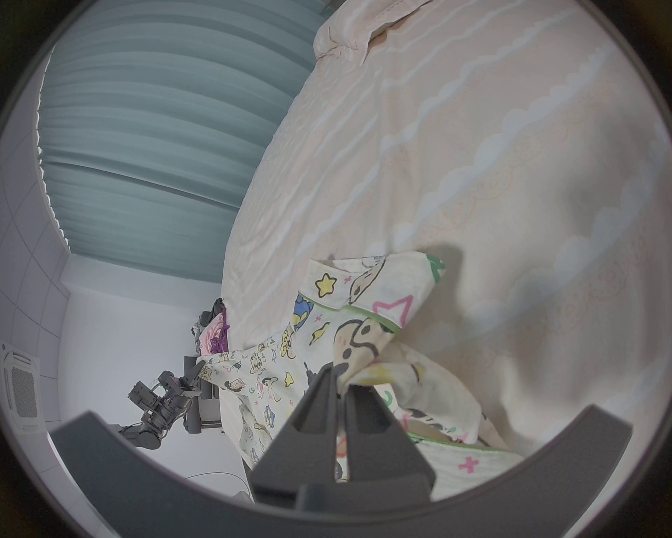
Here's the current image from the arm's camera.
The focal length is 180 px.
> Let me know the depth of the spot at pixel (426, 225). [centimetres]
11.0cm
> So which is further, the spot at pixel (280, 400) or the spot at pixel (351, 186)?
the spot at pixel (280, 400)
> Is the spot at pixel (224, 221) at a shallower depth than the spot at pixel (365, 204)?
no
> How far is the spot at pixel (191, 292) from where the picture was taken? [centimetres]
219.6cm
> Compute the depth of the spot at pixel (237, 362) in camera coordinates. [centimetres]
32.6cm
